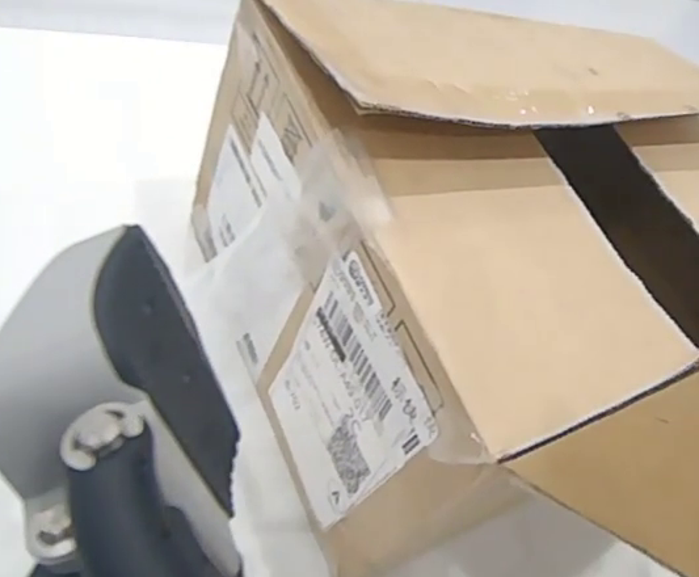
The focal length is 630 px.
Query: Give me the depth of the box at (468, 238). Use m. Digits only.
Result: 0.237
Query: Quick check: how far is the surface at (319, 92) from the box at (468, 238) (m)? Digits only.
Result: 0.087
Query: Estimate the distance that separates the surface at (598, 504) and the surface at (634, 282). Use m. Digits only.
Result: 0.111
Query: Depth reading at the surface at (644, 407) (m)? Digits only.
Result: 0.213
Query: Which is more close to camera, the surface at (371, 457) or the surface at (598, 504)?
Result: surface at (598, 504)
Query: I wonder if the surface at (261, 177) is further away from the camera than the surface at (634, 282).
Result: Yes.
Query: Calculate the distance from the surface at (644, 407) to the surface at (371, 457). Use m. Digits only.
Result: 0.106
